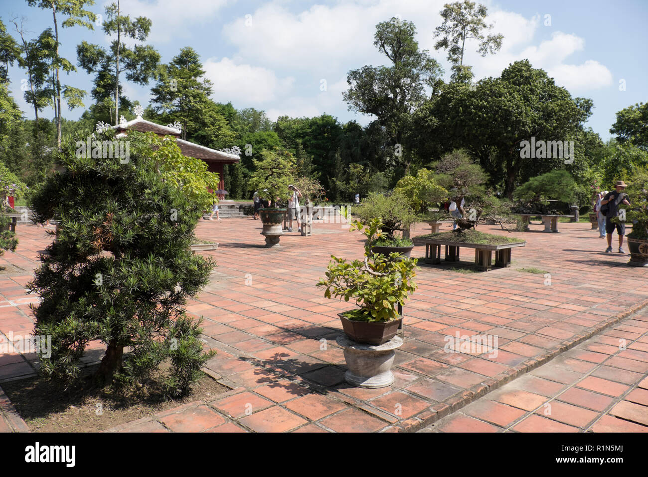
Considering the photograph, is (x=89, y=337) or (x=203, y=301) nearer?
(x=89, y=337)

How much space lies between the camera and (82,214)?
10.1 ft

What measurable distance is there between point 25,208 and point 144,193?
2250 cm

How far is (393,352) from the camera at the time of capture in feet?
11.7

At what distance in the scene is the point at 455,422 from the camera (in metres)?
3.06

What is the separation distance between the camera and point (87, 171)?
3207 millimetres

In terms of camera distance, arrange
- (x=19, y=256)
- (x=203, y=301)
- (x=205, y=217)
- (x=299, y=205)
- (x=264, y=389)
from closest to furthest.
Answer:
(x=264, y=389) < (x=203, y=301) < (x=19, y=256) < (x=299, y=205) < (x=205, y=217)

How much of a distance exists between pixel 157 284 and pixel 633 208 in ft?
33.1

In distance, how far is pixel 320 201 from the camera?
99.3ft

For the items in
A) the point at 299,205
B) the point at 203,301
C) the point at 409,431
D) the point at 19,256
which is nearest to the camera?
the point at 409,431

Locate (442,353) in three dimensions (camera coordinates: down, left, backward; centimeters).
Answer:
(111, -114, -427)

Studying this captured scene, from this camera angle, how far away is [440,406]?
3146 millimetres

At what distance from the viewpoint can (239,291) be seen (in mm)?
6887

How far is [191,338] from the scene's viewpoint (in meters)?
3.29

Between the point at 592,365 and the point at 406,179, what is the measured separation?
12.5 meters

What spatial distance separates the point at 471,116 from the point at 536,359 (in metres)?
25.1

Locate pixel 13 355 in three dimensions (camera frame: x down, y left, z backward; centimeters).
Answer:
(107, 284, -405)

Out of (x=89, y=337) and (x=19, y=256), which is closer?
(x=89, y=337)

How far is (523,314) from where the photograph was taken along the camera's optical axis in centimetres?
569

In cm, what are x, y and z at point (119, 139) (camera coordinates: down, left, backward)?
(-76, 159, -343)

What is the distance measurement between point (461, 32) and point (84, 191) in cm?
3774

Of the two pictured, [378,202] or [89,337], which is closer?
[89,337]

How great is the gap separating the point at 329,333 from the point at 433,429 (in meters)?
2.05
